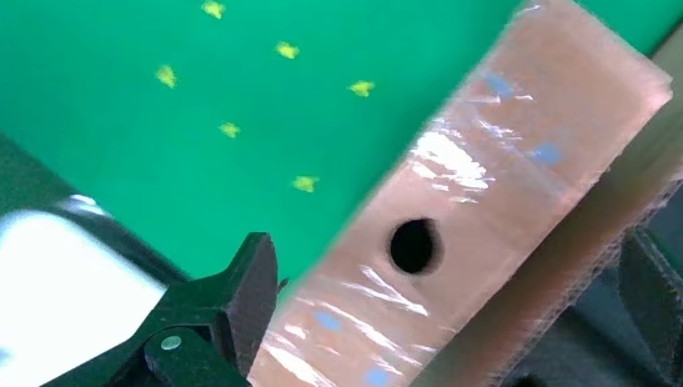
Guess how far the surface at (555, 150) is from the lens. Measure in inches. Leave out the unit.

6.5

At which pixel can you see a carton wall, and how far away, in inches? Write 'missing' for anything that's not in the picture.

(448, 271), 7.0 inches

